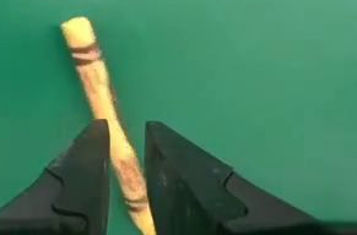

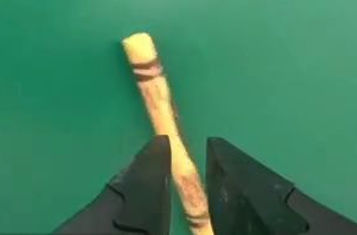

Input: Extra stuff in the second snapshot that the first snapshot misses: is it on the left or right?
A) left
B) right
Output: A
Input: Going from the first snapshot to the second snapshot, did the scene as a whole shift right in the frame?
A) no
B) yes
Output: B
